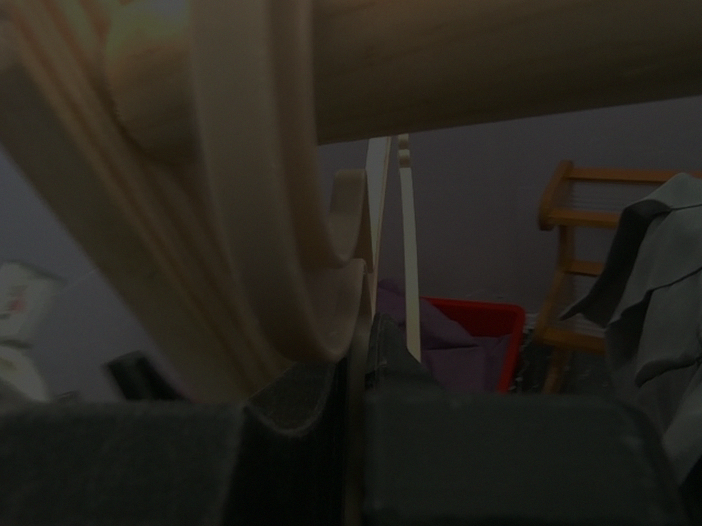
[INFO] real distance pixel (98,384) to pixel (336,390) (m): 0.61
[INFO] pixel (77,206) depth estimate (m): 0.09
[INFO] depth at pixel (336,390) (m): 0.09
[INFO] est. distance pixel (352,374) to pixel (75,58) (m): 0.07
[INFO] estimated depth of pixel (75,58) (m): 0.08
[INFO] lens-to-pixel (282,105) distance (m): 0.05
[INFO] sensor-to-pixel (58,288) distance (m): 0.24
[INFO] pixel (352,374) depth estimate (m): 0.10
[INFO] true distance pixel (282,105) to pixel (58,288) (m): 0.24
